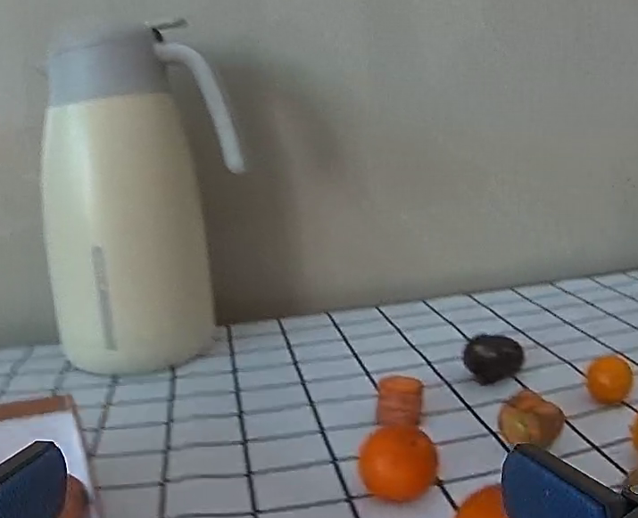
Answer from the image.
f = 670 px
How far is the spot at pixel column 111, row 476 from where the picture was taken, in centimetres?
36 centimetres
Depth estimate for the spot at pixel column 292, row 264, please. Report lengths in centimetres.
67 centimetres
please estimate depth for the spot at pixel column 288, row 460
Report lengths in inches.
14 inches
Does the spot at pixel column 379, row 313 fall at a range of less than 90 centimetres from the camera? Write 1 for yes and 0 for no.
1
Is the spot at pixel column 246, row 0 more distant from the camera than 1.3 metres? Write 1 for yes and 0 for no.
0
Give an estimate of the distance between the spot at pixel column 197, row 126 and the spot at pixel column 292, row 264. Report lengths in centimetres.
16 centimetres
